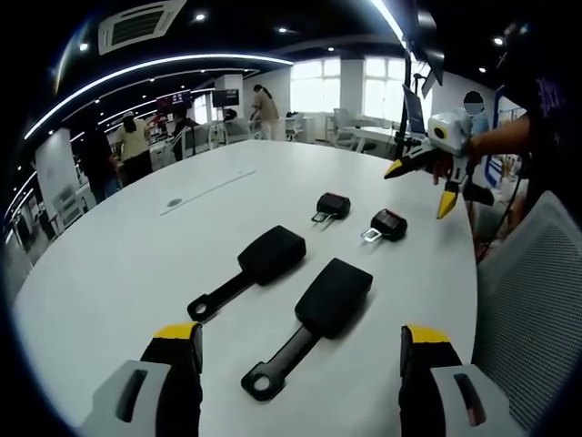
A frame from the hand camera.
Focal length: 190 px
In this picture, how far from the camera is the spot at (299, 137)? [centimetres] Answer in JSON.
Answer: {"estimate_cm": 339.5}
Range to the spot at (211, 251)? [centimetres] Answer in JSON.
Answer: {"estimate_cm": 25.6}
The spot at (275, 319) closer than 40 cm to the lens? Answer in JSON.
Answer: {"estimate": true}
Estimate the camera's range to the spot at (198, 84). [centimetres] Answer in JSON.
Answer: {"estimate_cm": 394.3}
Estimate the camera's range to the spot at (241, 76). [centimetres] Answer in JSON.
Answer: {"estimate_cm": 384.0}
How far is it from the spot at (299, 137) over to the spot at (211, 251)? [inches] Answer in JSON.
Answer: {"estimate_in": 143.5}
